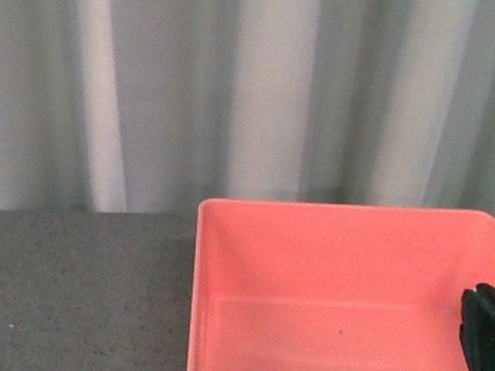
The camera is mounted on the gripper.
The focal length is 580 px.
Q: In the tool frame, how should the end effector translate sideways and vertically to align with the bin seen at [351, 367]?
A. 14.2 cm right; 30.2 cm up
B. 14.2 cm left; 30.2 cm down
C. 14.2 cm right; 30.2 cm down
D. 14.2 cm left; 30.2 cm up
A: C
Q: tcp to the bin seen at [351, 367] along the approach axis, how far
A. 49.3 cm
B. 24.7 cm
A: B
